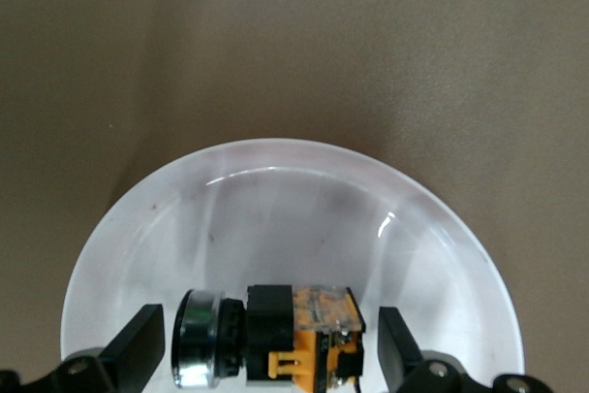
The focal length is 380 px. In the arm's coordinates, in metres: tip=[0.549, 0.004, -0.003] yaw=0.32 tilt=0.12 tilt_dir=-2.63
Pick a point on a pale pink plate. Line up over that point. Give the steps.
Pale pink plate: pixel (278, 217)
Going straight down, the gripper lands at: (275, 316)
Error right in the picture ≈ 0.003 m
Error up in the picture ≈ 0.043 m
Picture right, in the arm's axes = (cos(yaw), sin(yaw)) = (cos(0.32), sin(0.32)) = (0.949, 0.315)
Picture up, in the arm's axes = (-sin(yaw), cos(yaw)) = (-0.315, 0.949)
Move = error right * picture right + error up * picture up = 0.003 * (0.949, 0.315) + 0.043 * (-0.315, 0.949) = (-0.011, 0.042) m
Target = tip + move = (0.549, 0.004) + (-0.011, 0.042) = (0.538, 0.046) m
Distance to move = sqrt((-0.011)^2 + 0.042^2) = 0.043 m
Lined up to begin with (within 0.02 m)? 0.043 >= 0.02, so no
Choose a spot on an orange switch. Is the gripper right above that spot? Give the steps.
Orange switch: pixel (302, 340)
Going straight down, the gripper lands at: (275, 316)
Error right in the picture ≈ 0.015 m
Error up in the picture ≈ 0.008 m, ignoring height (the point only appears below the landing spot because of the viewpoint)
Picture right, in the arm's axes = (cos(yaw), sin(yaw)) = (cos(0.32), sin(0.32)) = (0.949, 0.315)
Picture up, in the arm's axes = (-sin(yaw), cos(yaw)) = (-0.315, 0.949)
Move = error right * picture right + error up * picture up = 0.015 * (0.949, 0.315) + 0.008 * (-0.315, 0.949) = (0.012, 0.012) m
Target = tip + move = (0.549, 0.004) + (0.012, 0.012) = (0.561, 0.016) m
Distance to move = sqrt(0.012^2 + 0.012^2) = 0.017 m
Lined up (within 0.02 m)? 0.017 < 0.02, so yes
